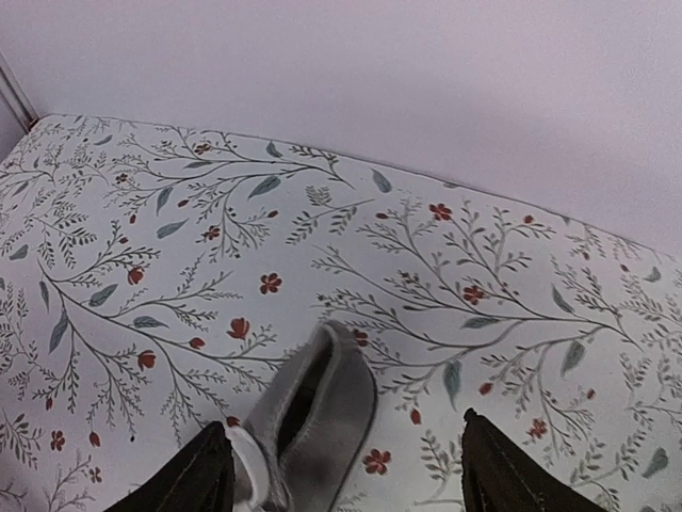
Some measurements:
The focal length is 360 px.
Estimate the distance between the camera and pixel [561, 274]. Measure in inches.
Approximately 10.0 inches.
Tell me which of pixel [561, 187] and pixel [617, 376] sits nearer to the lens.
Pixel [617, 376].
How far from the camera would you say pixel [409, 253] is (inches)?
Approximately 10.6 inches.
What is the direct line distance between pixel [647, 267] and pixel [218, 298] (inches)?
Approximately 14.7 inches.
